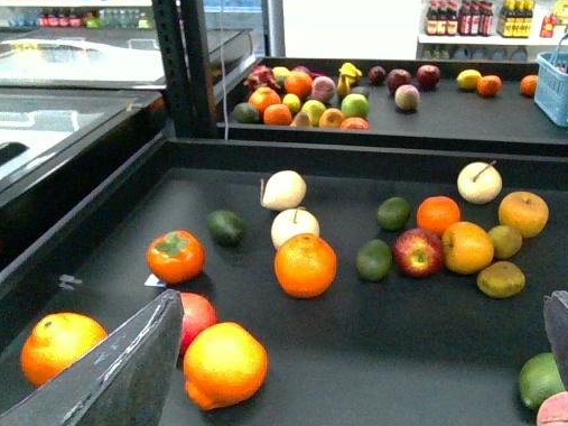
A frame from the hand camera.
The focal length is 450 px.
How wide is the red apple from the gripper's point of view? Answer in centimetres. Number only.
8.0
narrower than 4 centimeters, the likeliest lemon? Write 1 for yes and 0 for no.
0
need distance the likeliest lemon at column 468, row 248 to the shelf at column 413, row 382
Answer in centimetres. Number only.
25.2
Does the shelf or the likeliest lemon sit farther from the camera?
likeliest lemon
